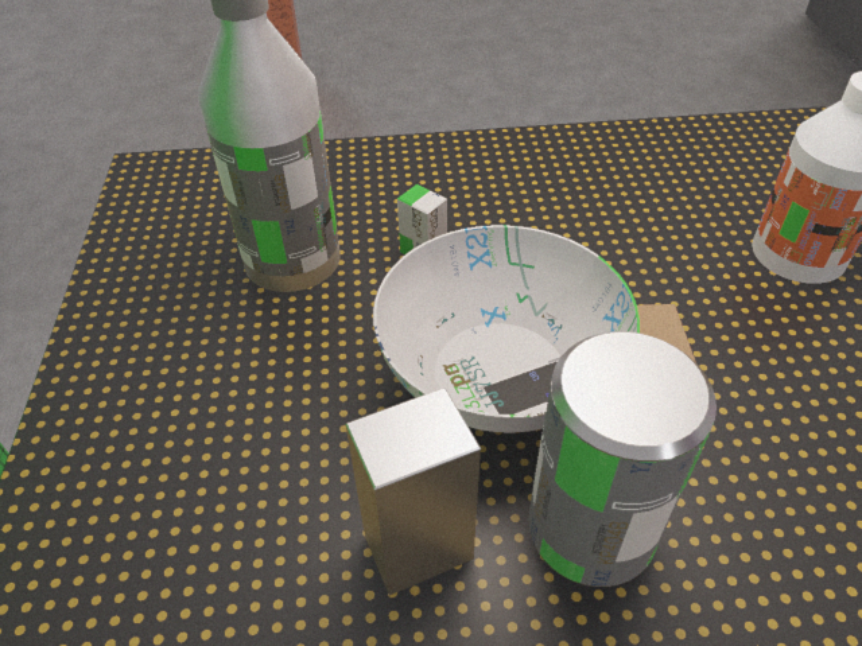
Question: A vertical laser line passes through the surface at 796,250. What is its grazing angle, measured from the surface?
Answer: 0 degrees

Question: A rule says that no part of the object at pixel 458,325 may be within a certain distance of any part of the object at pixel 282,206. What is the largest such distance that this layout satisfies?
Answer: 75 mm

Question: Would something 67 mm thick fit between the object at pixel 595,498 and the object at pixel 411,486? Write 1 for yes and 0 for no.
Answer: 0

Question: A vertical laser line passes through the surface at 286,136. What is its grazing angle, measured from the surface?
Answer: 0 degrees

